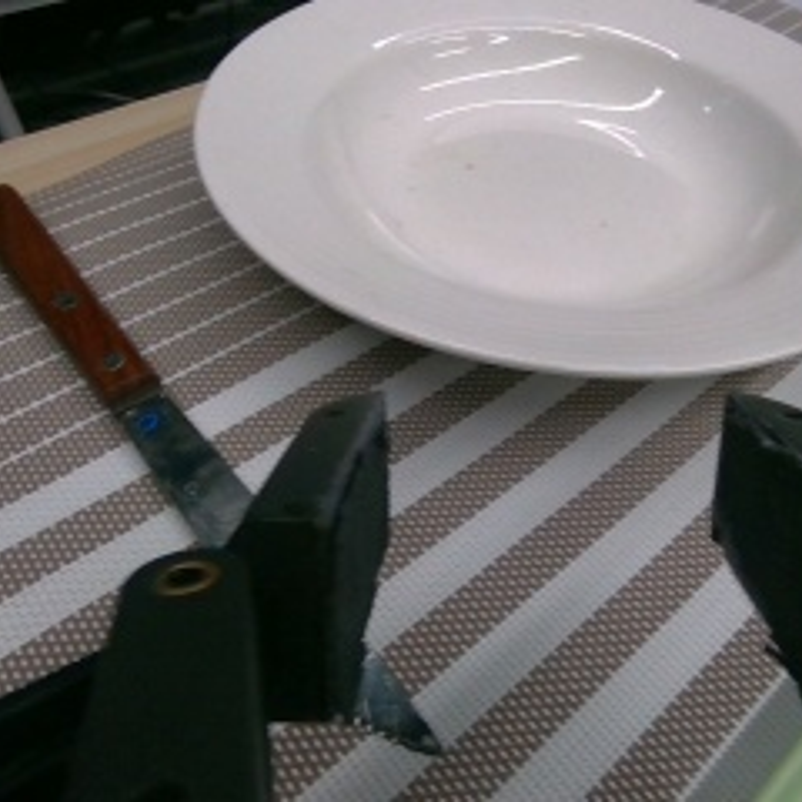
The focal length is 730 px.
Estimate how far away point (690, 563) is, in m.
0.16
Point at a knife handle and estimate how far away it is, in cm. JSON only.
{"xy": [15, 238], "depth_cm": 20.0}
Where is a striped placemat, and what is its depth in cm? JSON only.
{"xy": [566, 633], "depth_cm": 14.8}
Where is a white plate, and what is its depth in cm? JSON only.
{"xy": [586, 188], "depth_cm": 23.8}
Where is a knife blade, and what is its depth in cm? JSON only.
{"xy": [198, 479], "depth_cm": 16.2}
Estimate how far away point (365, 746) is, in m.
0.13
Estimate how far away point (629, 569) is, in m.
0.16
